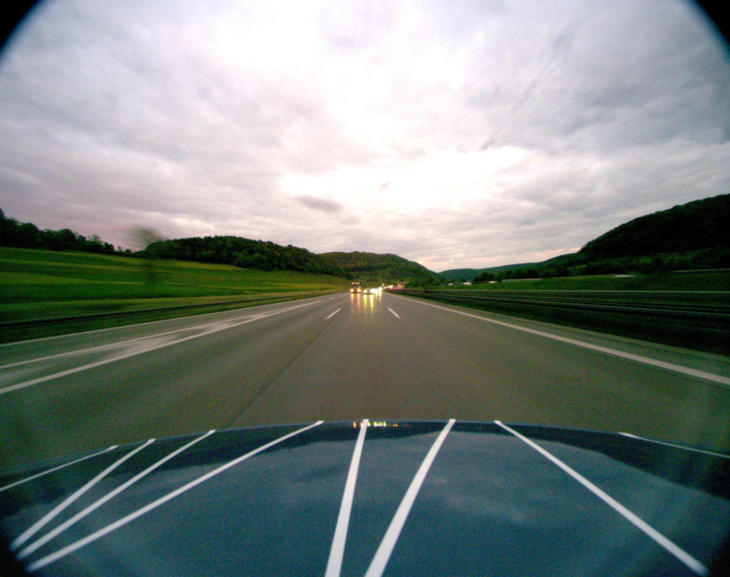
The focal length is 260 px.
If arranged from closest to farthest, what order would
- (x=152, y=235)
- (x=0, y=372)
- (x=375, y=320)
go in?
1. (x=0, y=372)
2. (x=375, y=320)
3. (x=152, y=235)

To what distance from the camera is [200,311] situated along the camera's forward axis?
74.8ft

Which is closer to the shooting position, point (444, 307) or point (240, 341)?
point (240, 341)

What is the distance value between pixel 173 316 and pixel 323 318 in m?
13.5

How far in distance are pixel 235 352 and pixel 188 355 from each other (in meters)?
1.11

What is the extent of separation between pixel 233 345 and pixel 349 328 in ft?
13.9

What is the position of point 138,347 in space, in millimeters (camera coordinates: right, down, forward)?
(-7174, 1757, 8069)

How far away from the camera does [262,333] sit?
9.88 m

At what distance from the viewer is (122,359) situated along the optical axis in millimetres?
6644

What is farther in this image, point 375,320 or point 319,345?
point 375,320

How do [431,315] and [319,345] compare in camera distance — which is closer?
[319,345]

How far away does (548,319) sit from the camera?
33.1 ft

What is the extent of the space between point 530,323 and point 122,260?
42.8 m

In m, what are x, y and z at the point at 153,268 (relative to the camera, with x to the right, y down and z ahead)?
(-27.03, -2.91, 32.56)

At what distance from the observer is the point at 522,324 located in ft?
34.2

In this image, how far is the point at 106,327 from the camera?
1325 centimetres

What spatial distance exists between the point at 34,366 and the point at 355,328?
28.9ft

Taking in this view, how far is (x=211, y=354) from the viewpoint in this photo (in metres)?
6.86

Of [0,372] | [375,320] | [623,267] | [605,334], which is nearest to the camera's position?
[0,372]

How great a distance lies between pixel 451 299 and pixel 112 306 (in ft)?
81.5

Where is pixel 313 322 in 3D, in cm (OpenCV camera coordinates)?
(-260, 152, 1267)

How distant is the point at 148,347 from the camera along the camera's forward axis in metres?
8.06

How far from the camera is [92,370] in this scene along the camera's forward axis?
5.78 m
